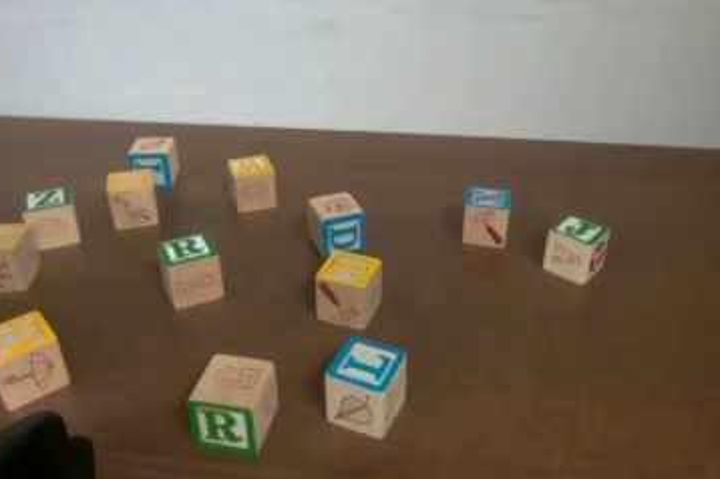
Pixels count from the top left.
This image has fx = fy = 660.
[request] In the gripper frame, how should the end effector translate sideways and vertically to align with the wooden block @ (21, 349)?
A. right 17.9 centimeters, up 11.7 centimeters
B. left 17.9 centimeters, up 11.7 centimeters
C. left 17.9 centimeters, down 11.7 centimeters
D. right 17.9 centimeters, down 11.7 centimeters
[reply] C
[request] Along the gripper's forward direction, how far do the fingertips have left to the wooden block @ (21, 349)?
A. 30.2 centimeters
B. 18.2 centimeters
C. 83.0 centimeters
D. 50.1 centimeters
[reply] B
